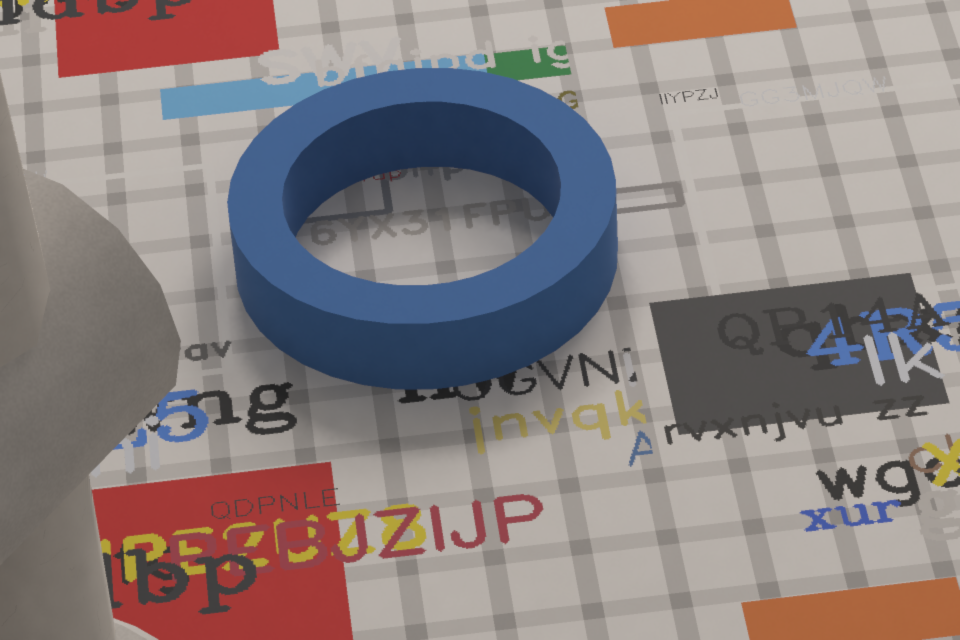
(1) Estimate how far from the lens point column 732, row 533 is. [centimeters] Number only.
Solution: 95.6
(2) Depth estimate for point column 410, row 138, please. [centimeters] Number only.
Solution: 105.9
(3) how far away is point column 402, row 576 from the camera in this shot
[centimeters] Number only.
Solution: 95.1
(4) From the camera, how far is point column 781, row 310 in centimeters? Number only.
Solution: 101.6
